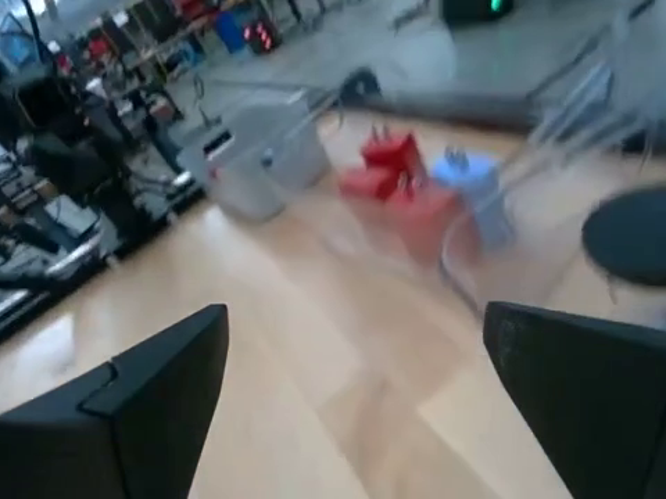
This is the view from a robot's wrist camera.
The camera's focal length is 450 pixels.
Operator: Point (496, 72) nearer to the lens than point (181, 327)?
A. Yes B. No
Robot: B
Operator: How far is point (410, 27) from where the picture was taken?
A. 6758 millimetres B. 4054 millimetres C. 1458 millimetres D. 2431 millimetres
Robot: B
Operator: How do point (326, 420) and point (108, 196) compare, which is closer to the camera?
A. point (108, 196) B. point (326, 420)
Robot: B
Operator: Tell me how far into the scene point (285, 78) sits, measured from the camera.
A. 4383 millimetres B. 7561 millimetres C. 13045 millimetres
Robot: A
Operator: Could you estimate how far point (318, 103) is from the camera?
A. 1539 millimetres B. 6938 millimetres C. 725 millimetres D. 3268 millimetres
Robot: C
